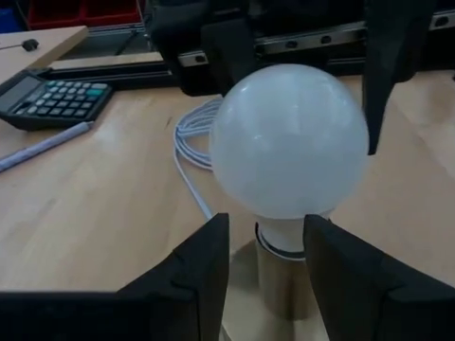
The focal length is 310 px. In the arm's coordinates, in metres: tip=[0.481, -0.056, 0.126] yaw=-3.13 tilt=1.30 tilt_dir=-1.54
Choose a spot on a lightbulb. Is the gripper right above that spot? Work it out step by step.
Lightbulb: at (289, 135)
Spot straight below the gripper: (264, 226)
Error right in the image ≈ 0.009 m
Error up in the image ≈ 0.006 m
Image right, in the arm's axes = (cos(yaw), sin(yaw)) = (cos(-3.13), sin(-3.13)) = (-1.000, -0.012)
Image up, in the arm's axes = (-sin(yaw), cos(yaw)) = (0.012, -1.000)
Move = error right × image right + error up × image up = 0.009 × (-1.000, -0.012) + 0.006 × (0.012, -1.000) = (-0.009, -0.006) m
Goal = tip + move = (0.481, -0.056) + (-0.009, -0.006) = (0.472, -0.062) m
Length of the move = √((-0.009)² + (-0.006)²) = 0.011 m
Lined up (within 0.02 m)? 0.011 < 0.02, so yes
